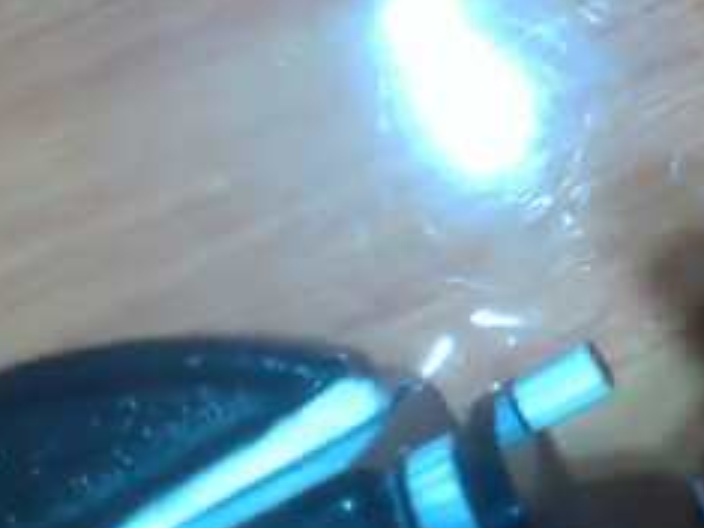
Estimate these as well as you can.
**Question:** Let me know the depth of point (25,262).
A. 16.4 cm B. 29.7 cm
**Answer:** B. 29.7 cm

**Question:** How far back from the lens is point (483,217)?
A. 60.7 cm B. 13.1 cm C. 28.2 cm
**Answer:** C. 28.2 cm

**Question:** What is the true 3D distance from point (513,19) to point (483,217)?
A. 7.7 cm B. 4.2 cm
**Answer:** B. 4.2 cm

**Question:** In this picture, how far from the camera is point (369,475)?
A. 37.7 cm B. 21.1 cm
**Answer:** B. 21.1 cm

